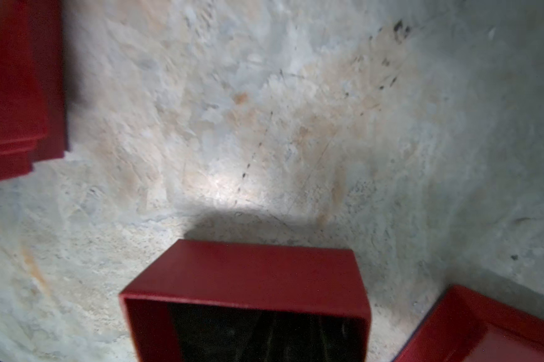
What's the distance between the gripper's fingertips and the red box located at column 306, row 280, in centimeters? Approximately 2.8 centimeters.
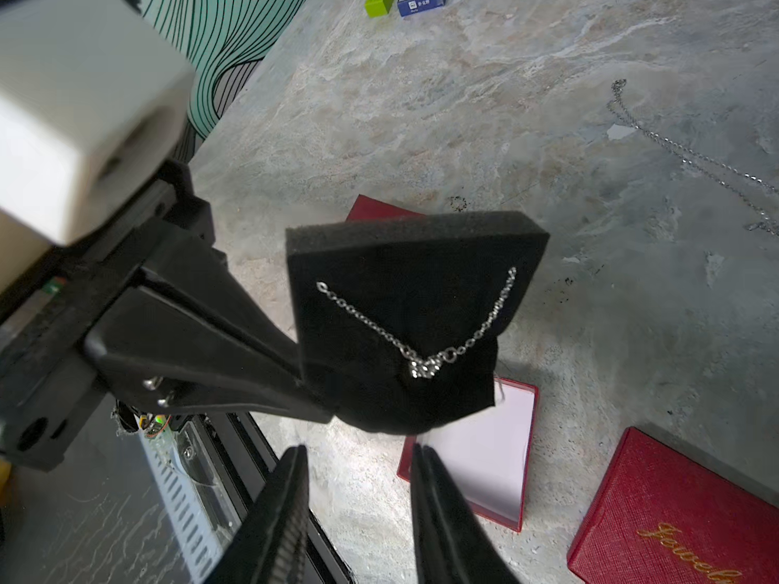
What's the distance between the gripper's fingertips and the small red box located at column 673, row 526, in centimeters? Approximately 21.1 centimeters.
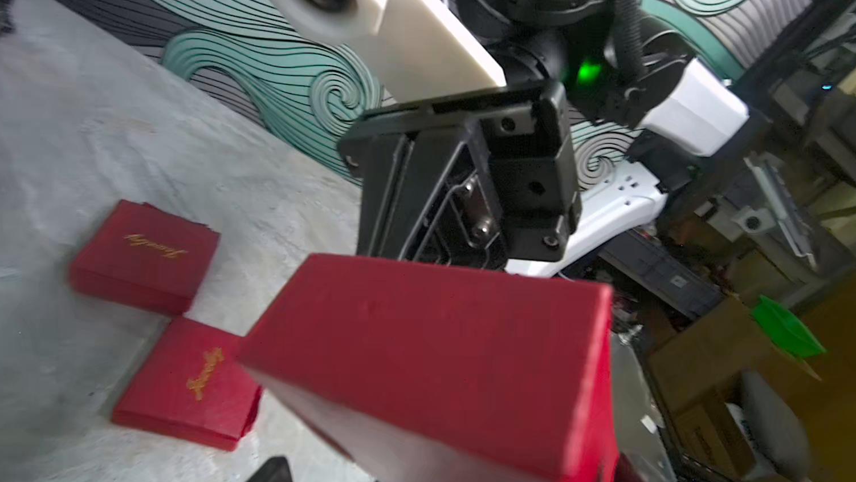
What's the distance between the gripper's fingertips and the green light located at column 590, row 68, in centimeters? Approximately 23.2 centimeters.
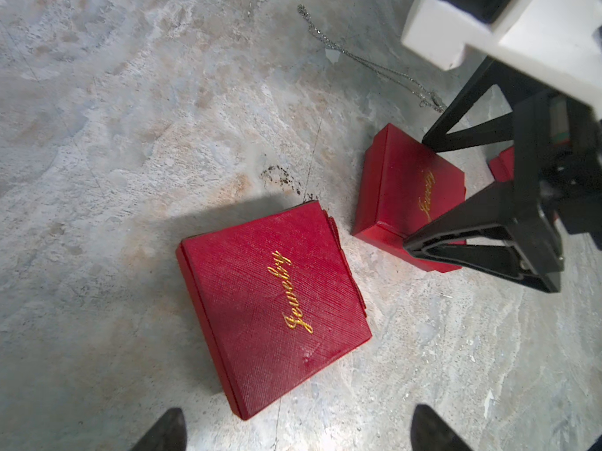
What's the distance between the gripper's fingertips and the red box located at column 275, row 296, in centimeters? Approximately 6.7 centimeters.
